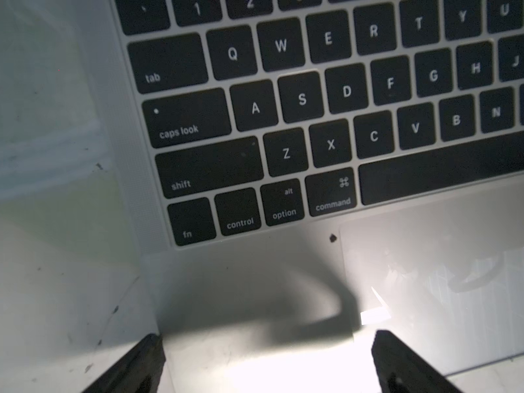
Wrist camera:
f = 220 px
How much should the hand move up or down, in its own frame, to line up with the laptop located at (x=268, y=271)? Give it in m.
Up 0.021 meters

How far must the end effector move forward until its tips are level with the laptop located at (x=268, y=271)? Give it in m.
Around 0.014 meters

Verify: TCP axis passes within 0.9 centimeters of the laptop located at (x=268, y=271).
No

